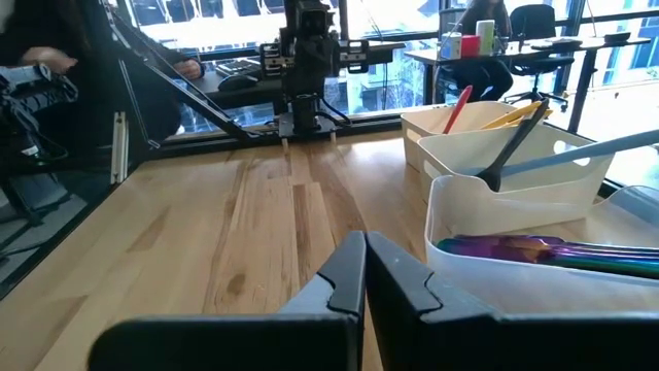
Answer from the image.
If I'm looking through this camera, how far away is point column 240, row 209? I need it in m. Round it. Number only.
0.5
Range to point column 21, row 332? I need it in m. Round it. Number only.
0.3
Point column 416, row 55 and point column 381, row 165: which is further from the camera?
point column 416, row 55
Going by depth from the camera, is point column 520, row 60 the nearer one relative to point column 411, row 79?
yes
From this vantage point, how far off is point column 538, row 78? I need it in m. Round it. Number only.
3.4
